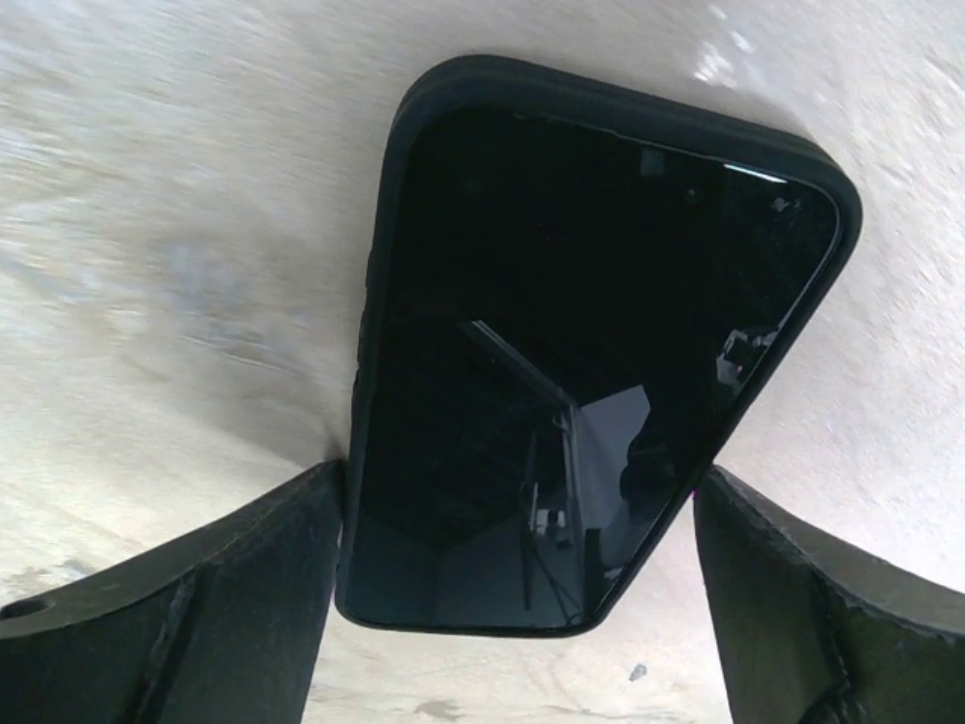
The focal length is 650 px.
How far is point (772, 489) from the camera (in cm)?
17.1
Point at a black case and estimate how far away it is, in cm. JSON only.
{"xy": [569, 347], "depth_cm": 11.8}
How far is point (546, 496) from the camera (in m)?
0.144
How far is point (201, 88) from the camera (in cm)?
9.1
